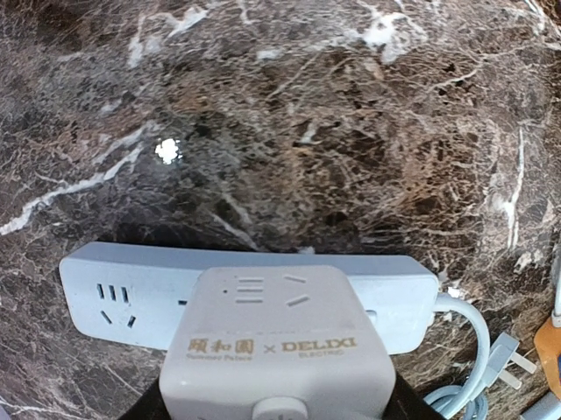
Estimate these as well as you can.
| farther object (point (x=90, y=354) | point (x=456, y=229)) | point (x=90, y=354) |
| lens-to-point (x=517, y=178) distance (inches) | 5 |
| point (x=409, y=21) camera range (inches) | 4 |
| estimated 3D distance, point (x=490, y=143) to point (x=90, y=354) (inches) | 11 |
| point (x=490, y=143) vs point (x=248, y=299) nearer | point (x=248, y=299) |
| estimated 3D distance, point (x=517, y=178) to point (x=456, y=229) (inches) | 2 |
| point (x=73, y=371) depth value (inches) | 7 |
